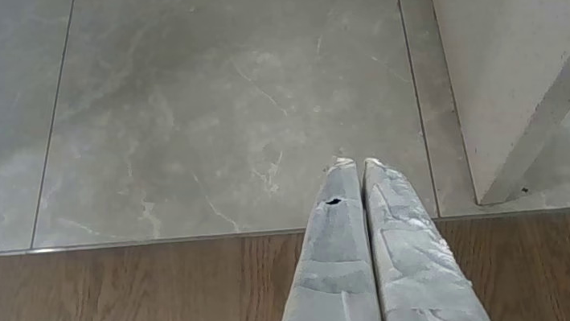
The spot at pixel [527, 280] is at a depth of 707 mm.
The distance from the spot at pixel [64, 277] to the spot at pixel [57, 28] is 484 mm.
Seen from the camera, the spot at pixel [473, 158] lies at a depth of 769 mm.
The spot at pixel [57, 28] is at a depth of 998 mm.
